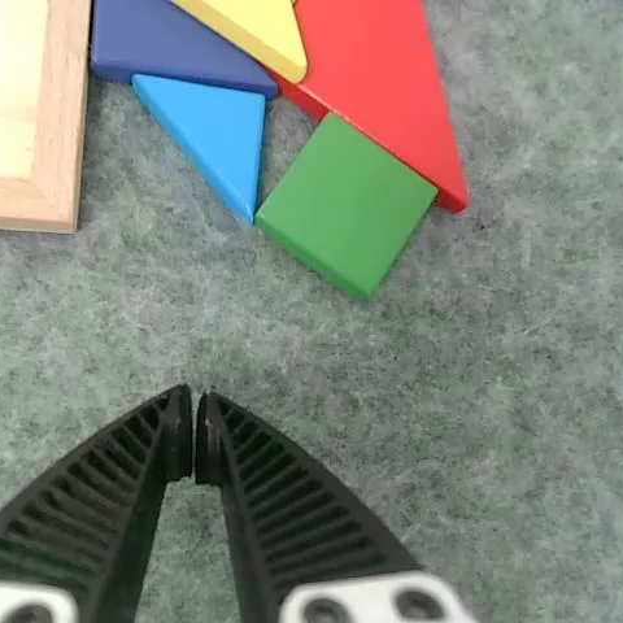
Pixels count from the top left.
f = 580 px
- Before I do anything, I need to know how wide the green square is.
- ~0.035 m
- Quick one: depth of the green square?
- ~0.144 m
